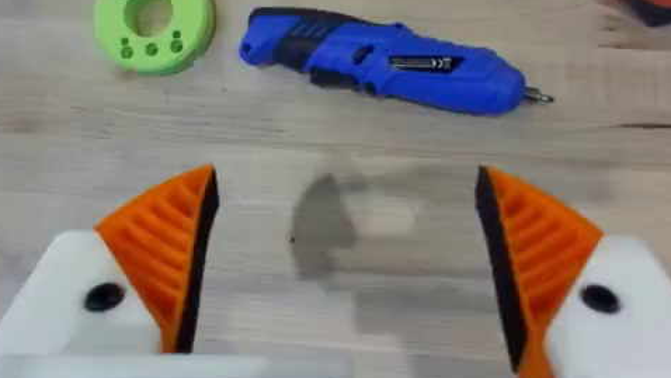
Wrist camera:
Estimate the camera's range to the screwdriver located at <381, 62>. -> 0.347 m
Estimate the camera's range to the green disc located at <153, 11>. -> 0.399 m
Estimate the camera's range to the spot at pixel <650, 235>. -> 0.374 m
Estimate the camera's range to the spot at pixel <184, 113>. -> 0.399 m
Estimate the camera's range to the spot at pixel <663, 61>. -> 0.375 m
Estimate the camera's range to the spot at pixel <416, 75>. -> 0.344 m
